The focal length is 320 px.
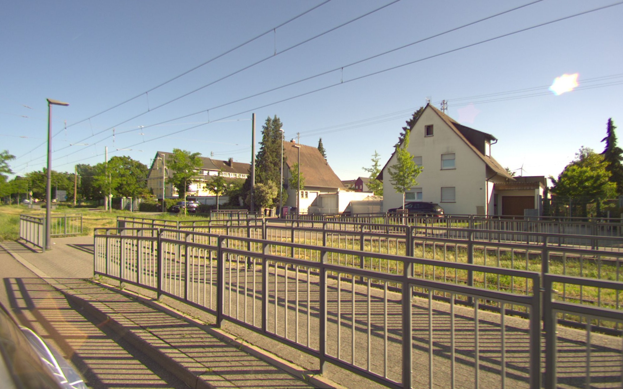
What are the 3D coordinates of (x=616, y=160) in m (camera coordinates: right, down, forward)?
(48.08, -4.98, 50.20)

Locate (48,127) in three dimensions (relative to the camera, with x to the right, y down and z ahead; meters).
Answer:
(-7.94, -1.97, 9.95)

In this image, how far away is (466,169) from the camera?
25.7 meters

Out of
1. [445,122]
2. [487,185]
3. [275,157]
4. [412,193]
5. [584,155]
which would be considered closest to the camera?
[487,185]

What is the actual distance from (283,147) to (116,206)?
4421cm

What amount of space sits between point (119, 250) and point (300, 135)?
122 ft

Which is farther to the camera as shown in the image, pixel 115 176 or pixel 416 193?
pixel 115 176

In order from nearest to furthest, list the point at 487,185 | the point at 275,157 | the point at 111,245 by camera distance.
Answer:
the point at 111,245
the point at 487,185
the point at 275,157

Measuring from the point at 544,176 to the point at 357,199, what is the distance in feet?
65.2

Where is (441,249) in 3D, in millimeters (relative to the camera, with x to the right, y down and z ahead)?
(4251, 1707, 10207)

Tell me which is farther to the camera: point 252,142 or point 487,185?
point 252,142

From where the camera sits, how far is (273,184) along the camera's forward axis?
35805 millimetres

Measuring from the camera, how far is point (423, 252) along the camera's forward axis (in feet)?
31.9

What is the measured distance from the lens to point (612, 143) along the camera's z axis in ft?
166

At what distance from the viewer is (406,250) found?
9861 millimetres

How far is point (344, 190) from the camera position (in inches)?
1831

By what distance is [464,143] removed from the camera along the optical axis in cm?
2590

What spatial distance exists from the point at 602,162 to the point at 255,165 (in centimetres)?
5549

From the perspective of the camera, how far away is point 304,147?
4553 cm

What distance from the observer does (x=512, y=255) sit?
8.76 meters

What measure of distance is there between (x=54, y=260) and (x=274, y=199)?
27.3m

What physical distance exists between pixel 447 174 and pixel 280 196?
1517 cm

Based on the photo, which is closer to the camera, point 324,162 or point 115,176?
point 115,176
